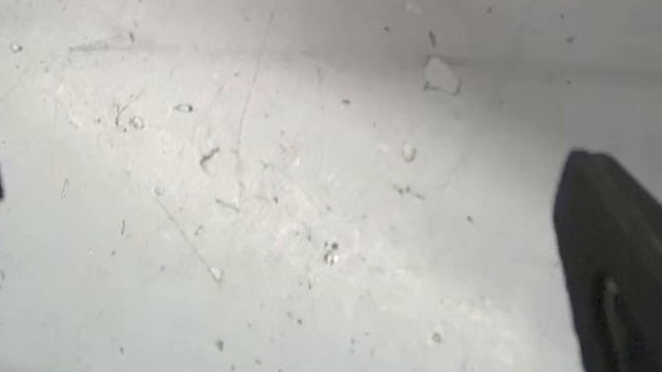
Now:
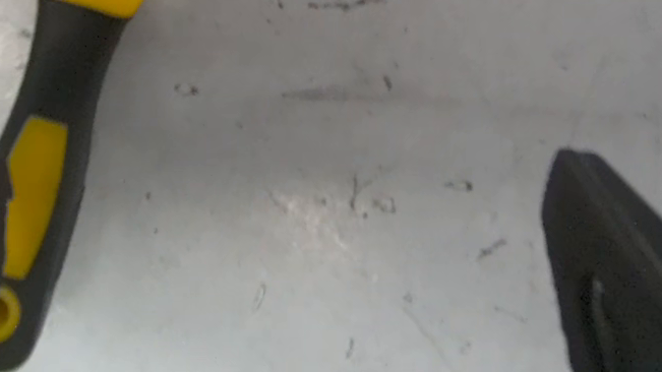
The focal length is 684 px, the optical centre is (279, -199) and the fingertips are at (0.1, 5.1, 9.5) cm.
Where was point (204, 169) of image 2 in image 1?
[29, 100]
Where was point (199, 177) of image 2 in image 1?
[26, 106]
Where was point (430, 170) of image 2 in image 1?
[164, 97]
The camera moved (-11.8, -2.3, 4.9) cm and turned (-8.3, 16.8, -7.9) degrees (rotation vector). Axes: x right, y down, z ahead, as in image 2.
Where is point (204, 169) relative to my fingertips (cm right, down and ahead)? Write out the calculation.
Same point in image 1: (29, 100)
Lens distortion: small
Without the rotation = (29, 100) rotated by (8.3, -16.8, 7.9) degrees = (-252, -26)
Parallax in x = -252 − 204 = -456 px
Pixels from centre = -252 − 279 = -531 px
Depth = (focal length × move right − pixels from centre × move ahead) / parallax = (684 × (-11.8) − (-531) × 4.9) / (-456) = (-8071.2 − (-2601.9)) / (-456) = -5469.3 / (-456) = 12.0 cm
Right of the camera ≈ -1.3 cm
Down from the camera ≈ 6.0 cm
From the fingertips = (right, down, depth) − fingertips = (-1.3, 6.0, 12.0) − (0.1, 5.1, 9.5) = (-1.4, 0.9, 2.5) cm
Would the fingertips close on that exact spot? no
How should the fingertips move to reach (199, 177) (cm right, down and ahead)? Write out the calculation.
Same point in image 1: (26, 106)
Lens distortion: small
Without the rotation = (26, 106) rotated by (8.3, -16.8, 7.9) degrees = (-256, -20)
Parallax in x = -256 − 199 = -455 px
Pixels from centre = -256 − 279 = -535 px
Depth = (focal length × move right − pixels from centre × move ahead) / parallax = (684 × (-11.8) − (-535) × 4.9) / (-455) = (-8071.2 − (-2621.5)) / (-455) = -5449.7 / (-455) = 12.0 cm
Right of the camera ≈ -1.4 cm
Down from the camera ≈ 6.2 cm
From the fingertips = (right, down, depth) − fingertips = (-1.4, 6.2, 12.0) − (0.1, 5.1, 9.5) = (-1.5, 1.1, 2.5) cm
Would the fingertips close on that exact spot? no
